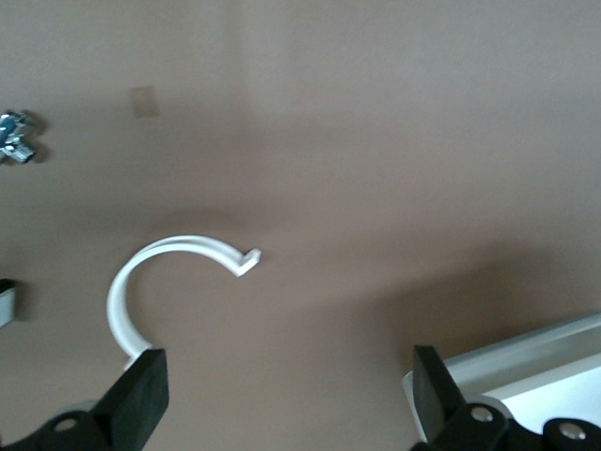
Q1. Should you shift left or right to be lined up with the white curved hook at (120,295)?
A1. Left

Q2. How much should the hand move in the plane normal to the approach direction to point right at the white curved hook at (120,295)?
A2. 204 mm to the left and 68 mm down

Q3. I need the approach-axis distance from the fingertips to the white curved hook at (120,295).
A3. Roughly 277 mm

